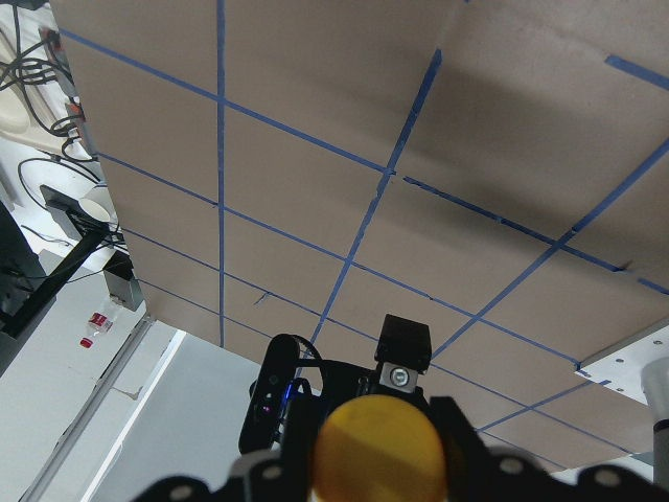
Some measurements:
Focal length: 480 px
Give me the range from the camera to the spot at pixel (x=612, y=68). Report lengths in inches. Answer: 17.0 inches
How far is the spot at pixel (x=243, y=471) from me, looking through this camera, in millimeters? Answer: 114 millimeters
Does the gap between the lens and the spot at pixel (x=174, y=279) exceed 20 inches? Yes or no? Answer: yes
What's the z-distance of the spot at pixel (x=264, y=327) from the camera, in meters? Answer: 1.204 meters
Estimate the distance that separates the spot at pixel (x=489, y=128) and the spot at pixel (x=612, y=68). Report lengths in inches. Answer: 5.0 inches
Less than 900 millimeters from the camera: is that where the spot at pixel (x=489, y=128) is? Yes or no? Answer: yes
